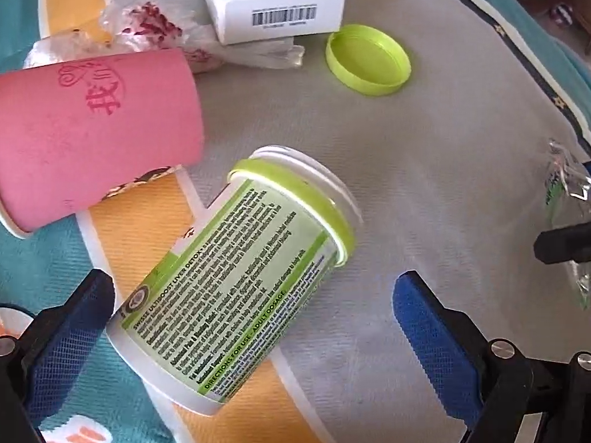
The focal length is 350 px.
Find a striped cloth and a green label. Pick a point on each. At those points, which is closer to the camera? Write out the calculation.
Striped cloth: at (434, 162), depth ≈ 18.4 cm
Green label: at (239, 281), depth ≈ 9.8 cm
Depths: 9.8 < 18.4
Answer: green label
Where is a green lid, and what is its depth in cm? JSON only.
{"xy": [367, 59], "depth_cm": 21.2}
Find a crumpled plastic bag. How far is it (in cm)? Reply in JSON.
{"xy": [159, 26], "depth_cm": 16.4}
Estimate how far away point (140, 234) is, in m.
0.152
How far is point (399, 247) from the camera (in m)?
0.160
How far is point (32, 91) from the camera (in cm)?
10.4
